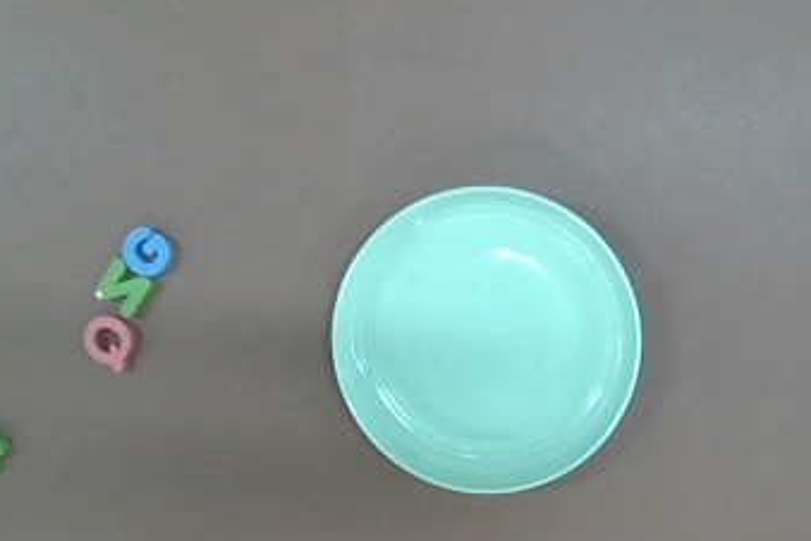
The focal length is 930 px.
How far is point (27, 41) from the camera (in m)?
0.601
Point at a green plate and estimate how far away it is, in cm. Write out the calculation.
Location: (486, 307)
Opposite edges: (333, 339), (639, 339)
Apparent size = 639 - 333 = 306 px
Actual size ≈ 19.9 cm
Depth = focal length * actual size / apparent size = 930 * 19.9 / 306 = 60.5 cm
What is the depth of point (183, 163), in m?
0.610
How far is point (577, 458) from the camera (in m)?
0.606
